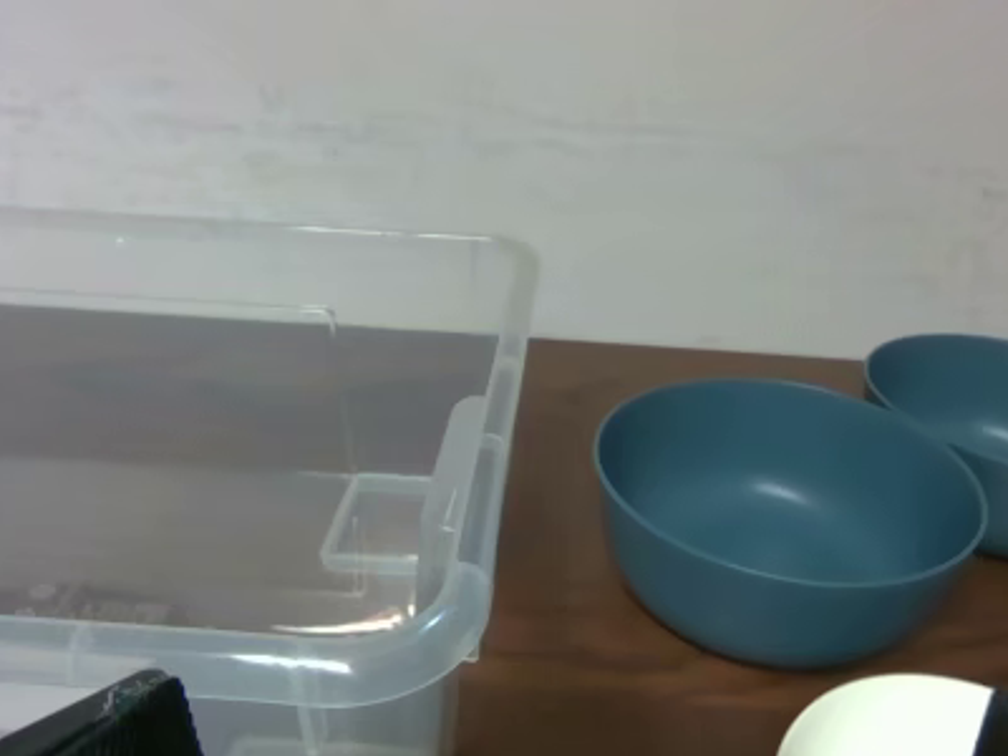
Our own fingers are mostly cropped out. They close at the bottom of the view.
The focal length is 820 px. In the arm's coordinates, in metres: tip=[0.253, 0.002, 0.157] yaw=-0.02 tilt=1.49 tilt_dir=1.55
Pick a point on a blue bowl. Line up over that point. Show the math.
Blue bowl: pixel (795, 512)
Going straight down, the gripper lands: below the image
Error right in the image ≈ 0.117 m
Error up in the image ≈ 0.291 m
Image right, in the arm's axes = (cos(yaw), sin(yaw)) = (cos(-0.02), sin(-0.02)) = (1.000, -0.020)
Image up, in the arm's axes = (-sin(yaw), cos(yaw)) = (0.020, 1.000)
Move = error right * image right + error up * image up = 0.117 * (1.000, -0.020) + 0.291 * (0.020, 1.000) = (0.123, 0.289) m
New position = tip + move = (0.253, 0.002) + (0.123, 0.289) = (0.376, 0.291) m
Length of the move = sqrt(0.123^2 + 0.289^2) = 0.314 m
Lined up before moving (within 0.02 m)? 0.314 >= 0.02, so no
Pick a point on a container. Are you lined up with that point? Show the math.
Container: pixel (144, 424)
Going straight down, the gripper lands: below the image
Error right in the image ≈ -0.219 m
Error up in the image ≈ 0.305 m
Image right, in the arm's axes = (cos(yaw), sin(yaw)) = (cos(-0.02), sin(-0.02)) = (1.000, -0.020)
Image up, in the arm's axes = (-sin(yaw), cos(yaw)) = (0.020, 1.000)
Move = error right * image right + error up * image up = -0.219 * (1.000, -0.020) + 0.305 * (0.020, 1.000) = (-0.213, 0.309) m
New position = tip + move = (0.253, 0.002) + (-0.213, 0.309) = (0.040, 0.311) m
Length of the move = sqrt((-0.213)^2 + 0.309^2) = 0.375 m
Lined up (within 0.02 m)? 0.375 >= 0.02, so no
